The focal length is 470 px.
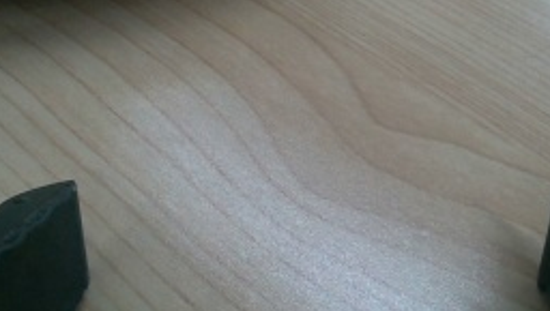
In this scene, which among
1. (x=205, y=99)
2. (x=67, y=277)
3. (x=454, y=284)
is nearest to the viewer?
(x=67, y=277)

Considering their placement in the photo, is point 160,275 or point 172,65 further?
point 172,65

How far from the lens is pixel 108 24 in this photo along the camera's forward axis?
0.129 m

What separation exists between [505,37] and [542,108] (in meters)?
0.023

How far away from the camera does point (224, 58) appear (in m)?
0.123

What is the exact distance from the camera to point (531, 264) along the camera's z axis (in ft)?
0.321

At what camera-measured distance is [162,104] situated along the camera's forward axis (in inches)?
4.59

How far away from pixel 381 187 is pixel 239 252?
3.5 cm

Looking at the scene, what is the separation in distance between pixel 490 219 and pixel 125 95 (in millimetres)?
91

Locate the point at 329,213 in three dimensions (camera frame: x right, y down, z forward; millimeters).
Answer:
(12, 13, 103)

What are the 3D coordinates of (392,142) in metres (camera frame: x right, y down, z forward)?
(0.028, -0.003, 0.112)

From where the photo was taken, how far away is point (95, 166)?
0.108m

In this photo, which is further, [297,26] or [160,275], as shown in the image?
[297,26]

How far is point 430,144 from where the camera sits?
0.365 ft

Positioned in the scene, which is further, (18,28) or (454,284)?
(18,28)

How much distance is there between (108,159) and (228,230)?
3.4 centimetres

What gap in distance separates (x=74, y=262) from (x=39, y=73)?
0.212 feet

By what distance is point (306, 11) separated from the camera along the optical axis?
5.18 inches

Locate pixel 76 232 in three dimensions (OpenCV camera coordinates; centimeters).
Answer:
(-3.3, 1.3, 7.6)

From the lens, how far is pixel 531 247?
3.92 inches

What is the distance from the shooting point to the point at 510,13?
0.432 feet

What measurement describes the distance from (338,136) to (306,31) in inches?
1.33

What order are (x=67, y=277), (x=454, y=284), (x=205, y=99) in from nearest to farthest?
(x=67, y=277)
(x=454, y=284)
(x=205, y=99)
